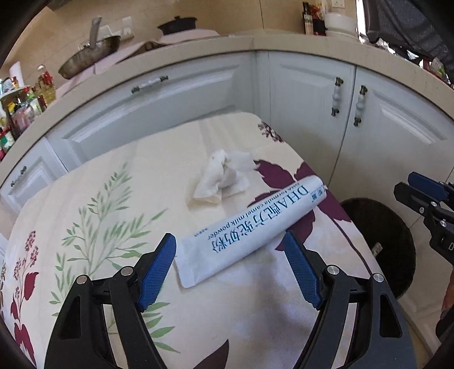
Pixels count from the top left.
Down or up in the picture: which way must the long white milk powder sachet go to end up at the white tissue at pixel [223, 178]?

up

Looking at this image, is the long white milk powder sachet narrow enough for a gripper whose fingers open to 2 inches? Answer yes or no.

Yes

